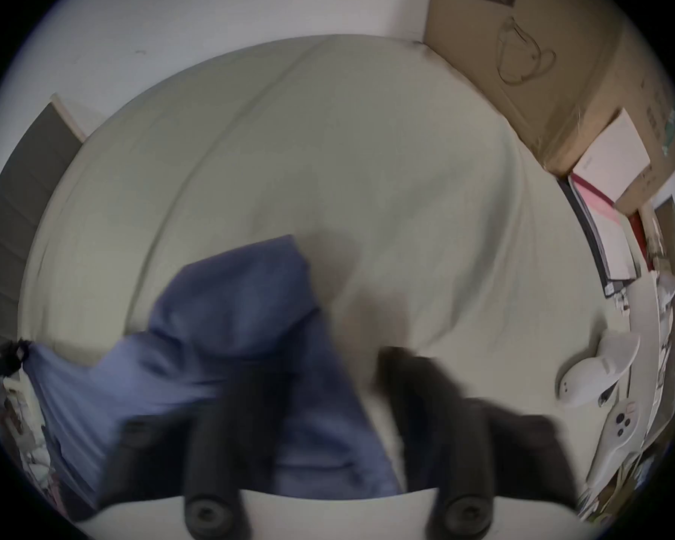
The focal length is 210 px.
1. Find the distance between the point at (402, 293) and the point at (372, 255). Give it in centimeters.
approx. 2.7 cm
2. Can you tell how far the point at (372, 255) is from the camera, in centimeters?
approx. 11.8 cm
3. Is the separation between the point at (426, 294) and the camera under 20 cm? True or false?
true
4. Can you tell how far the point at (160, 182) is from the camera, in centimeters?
approx. 14.0 cm
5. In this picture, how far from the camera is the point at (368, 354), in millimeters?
approx. 102 mm
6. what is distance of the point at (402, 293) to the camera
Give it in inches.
approx. 4.4 in
